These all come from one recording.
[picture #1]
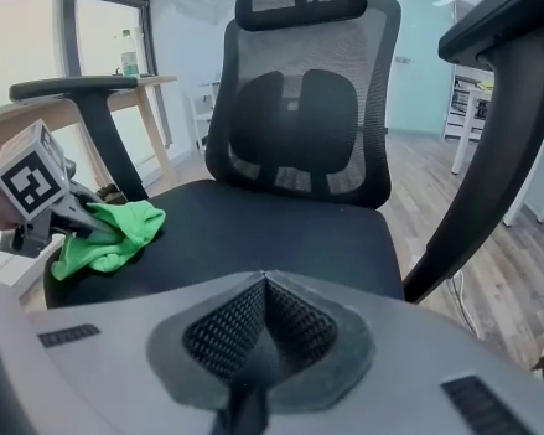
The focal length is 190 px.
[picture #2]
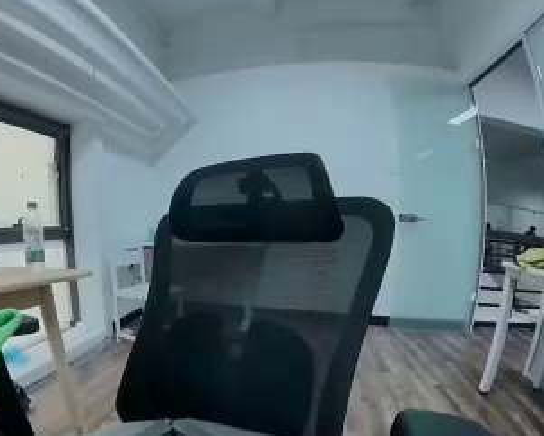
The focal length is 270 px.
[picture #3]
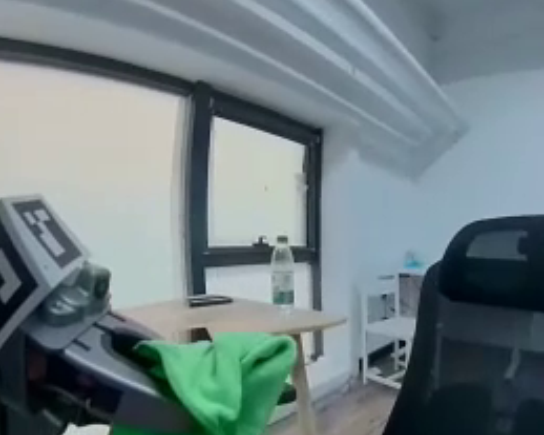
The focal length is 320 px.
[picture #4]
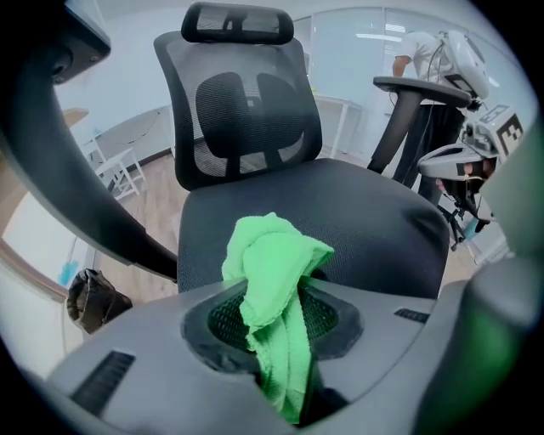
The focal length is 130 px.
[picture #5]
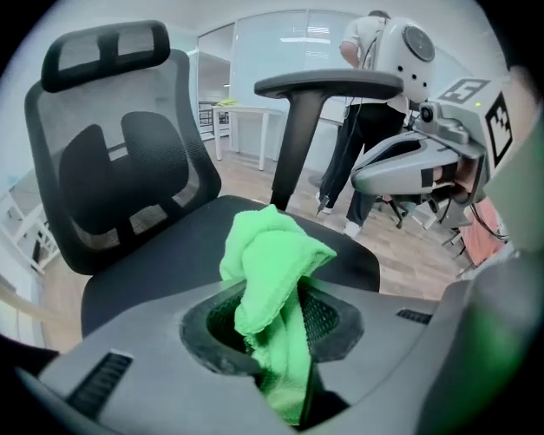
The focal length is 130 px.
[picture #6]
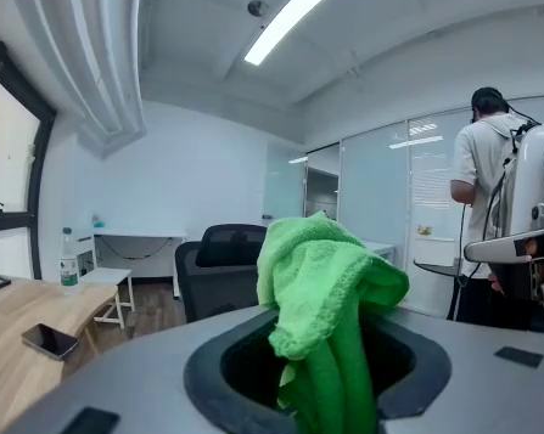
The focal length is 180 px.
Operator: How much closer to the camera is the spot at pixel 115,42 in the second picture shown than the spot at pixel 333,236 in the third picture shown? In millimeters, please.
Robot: 970 mm
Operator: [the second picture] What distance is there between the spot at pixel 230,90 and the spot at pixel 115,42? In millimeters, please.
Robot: 1670 mm
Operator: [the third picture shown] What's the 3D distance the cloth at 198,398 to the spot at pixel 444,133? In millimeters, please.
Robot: 3276 mm
